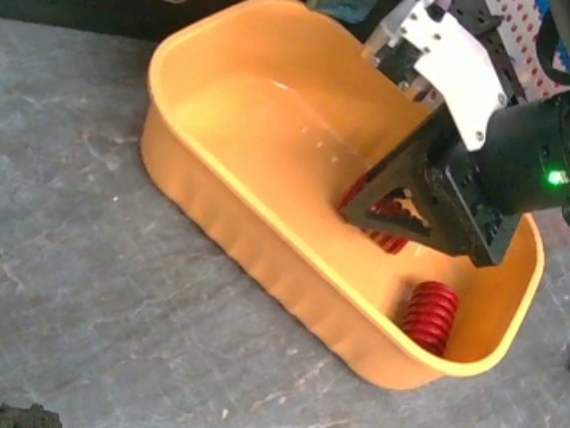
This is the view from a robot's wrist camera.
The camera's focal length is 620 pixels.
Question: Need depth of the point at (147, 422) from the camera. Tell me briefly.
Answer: It's about 0.295 m away.

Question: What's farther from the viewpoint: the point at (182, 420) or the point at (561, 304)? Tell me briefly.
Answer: I'd go with the point at (561, 304).

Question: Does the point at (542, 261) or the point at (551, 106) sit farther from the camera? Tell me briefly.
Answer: That's the point at (542, 261).

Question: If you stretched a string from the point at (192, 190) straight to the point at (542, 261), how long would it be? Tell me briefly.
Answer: 0.218 m or so.

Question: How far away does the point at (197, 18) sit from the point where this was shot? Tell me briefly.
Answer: Around 0.416 m.

